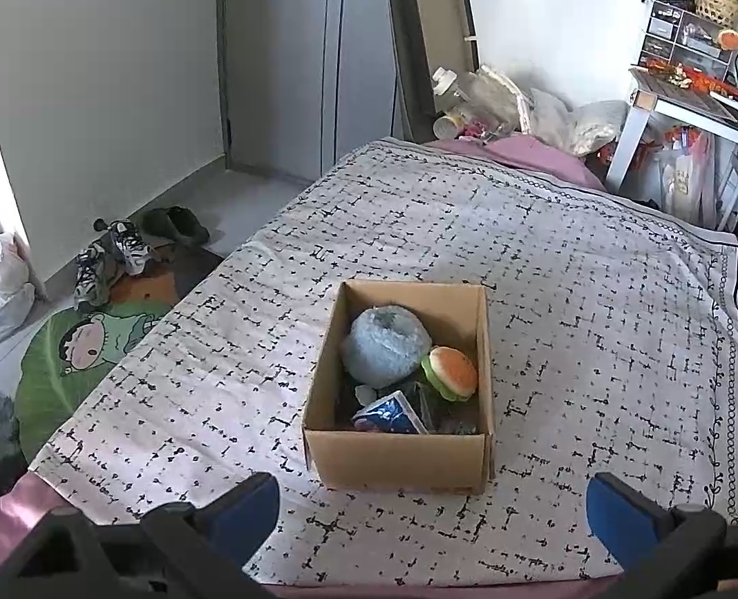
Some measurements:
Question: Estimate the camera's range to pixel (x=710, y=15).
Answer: Pixel (x=710, y=15) sits about 86.3 centimetres away.

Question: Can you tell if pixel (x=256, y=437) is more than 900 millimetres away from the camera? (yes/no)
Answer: no

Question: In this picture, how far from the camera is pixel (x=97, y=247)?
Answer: Estimated at 137.8 centimetres.

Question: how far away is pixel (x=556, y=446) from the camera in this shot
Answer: 46.9 centimetres from the camera.

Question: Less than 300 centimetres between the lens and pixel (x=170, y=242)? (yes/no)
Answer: yes

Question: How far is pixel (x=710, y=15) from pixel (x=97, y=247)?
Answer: Just about 172.3 centimetres.

